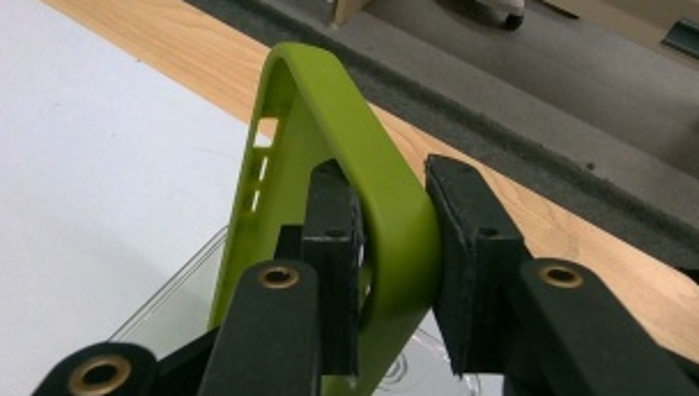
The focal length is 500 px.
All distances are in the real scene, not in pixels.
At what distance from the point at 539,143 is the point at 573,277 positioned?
140.6cm

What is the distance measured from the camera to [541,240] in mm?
322

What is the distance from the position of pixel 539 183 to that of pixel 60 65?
1.183 meters

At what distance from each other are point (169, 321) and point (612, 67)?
73.24 inches

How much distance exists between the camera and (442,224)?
0.088 m

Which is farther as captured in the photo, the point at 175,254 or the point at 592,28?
the point at 592,28

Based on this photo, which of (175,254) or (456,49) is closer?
(175,254)

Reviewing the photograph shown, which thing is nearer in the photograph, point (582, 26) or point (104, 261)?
point (104, 261)

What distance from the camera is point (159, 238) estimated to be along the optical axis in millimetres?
249

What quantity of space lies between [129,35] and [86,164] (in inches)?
5.93

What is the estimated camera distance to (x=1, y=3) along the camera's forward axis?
0.333 metres

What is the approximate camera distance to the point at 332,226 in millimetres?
78

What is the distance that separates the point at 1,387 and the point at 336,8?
1430mm

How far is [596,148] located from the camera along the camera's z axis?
141.0 cm

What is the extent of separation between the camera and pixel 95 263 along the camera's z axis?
0.234 m

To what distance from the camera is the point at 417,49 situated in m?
1.540

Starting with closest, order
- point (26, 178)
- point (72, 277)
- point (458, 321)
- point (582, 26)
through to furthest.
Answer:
point (458, 321), point (72, 277), point (26, 178), point (582, 26)

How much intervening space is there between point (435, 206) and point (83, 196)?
223 mm

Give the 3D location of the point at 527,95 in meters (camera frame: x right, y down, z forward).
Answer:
(0.543, -0.313, 1.504)

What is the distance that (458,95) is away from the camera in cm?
143.6

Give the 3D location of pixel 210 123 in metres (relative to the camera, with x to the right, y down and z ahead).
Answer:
(-0.085, -0.046, 0.303)

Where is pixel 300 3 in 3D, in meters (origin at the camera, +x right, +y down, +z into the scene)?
(-0.154, -0.604, 1.516)

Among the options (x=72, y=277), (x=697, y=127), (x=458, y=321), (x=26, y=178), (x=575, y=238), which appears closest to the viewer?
(x=458, y=321)
